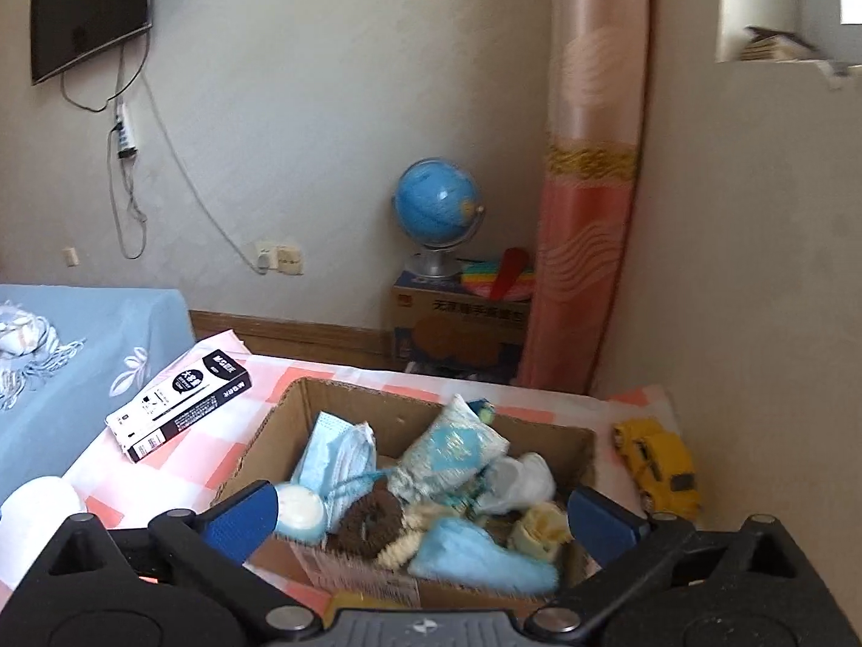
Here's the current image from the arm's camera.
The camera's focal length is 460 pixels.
Does nudging the folded face mask on its left side, as the camera sees it, move it farther or closer, relative to the yellow toy car? Answer in JSON. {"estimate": "closer"}
In the horizontal range covered by the folded face mask and the yellow toy car, is the folded face mask at the left or right end? Answer in JSON. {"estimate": "left"}
